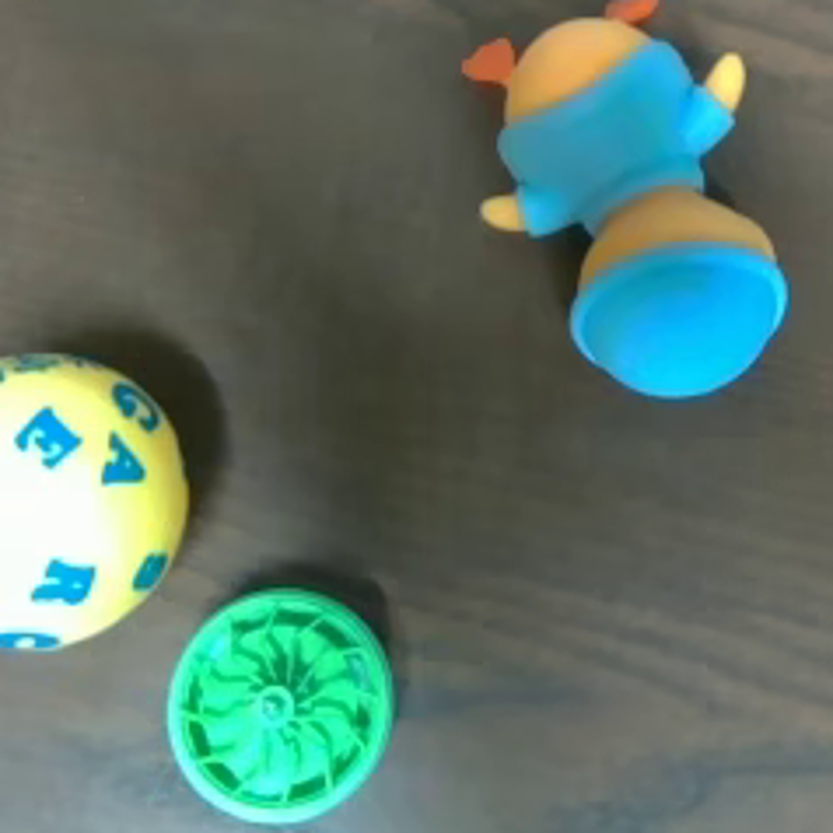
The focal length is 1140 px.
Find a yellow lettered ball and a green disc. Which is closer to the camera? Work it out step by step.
Yellow lettered ball: at (36, 498), depth ≈ 23.4 cm
Green disc: at (281, 708), depth ≈ 25.8 cm
Comparison: 23.4 < 25.8
Closer to the camera: yellow lettered ball
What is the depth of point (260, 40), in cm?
33.6
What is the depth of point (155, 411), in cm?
26.1
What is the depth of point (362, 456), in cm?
30.3
